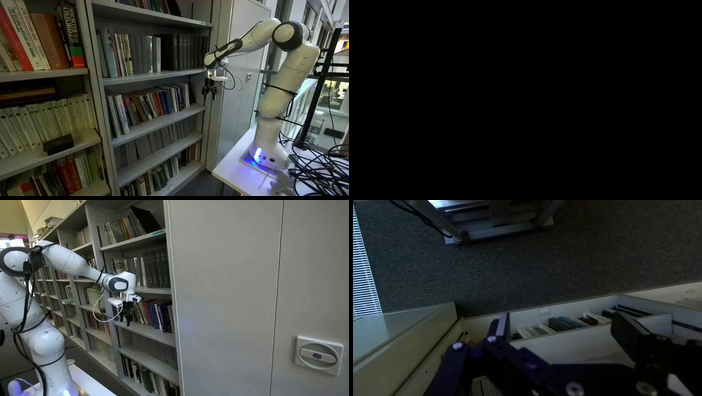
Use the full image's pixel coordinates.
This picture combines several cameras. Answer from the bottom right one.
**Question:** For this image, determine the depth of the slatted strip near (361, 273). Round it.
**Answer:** around 4 feet

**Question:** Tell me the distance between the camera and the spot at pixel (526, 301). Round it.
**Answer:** around 4 feet

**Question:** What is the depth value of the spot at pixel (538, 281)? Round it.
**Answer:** around 4 feet

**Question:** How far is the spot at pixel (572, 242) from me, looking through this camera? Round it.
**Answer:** around 4 feet

